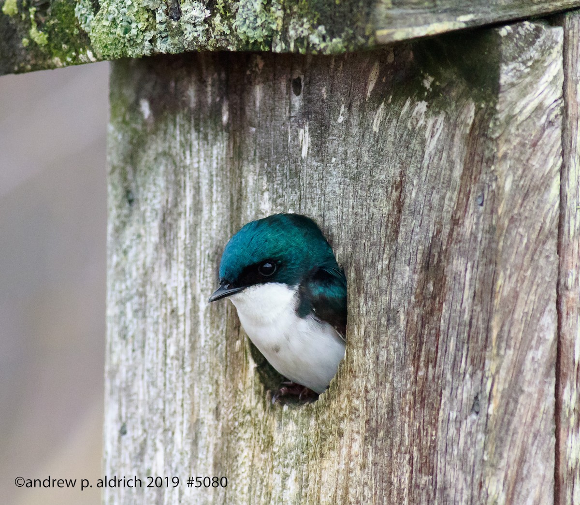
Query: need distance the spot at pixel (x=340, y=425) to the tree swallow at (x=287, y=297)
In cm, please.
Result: 3.8 cm.
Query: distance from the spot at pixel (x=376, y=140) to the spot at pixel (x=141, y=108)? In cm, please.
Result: 6.9 cm.
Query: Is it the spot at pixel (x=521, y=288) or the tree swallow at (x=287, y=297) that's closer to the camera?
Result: The spot at pixel (x=521, y=288).
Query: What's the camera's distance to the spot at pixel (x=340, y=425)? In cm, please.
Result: 23.0 cm.
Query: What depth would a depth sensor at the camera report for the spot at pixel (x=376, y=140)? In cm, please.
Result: 21.9 cm.
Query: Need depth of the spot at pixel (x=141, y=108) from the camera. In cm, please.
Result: 26.2 cm.
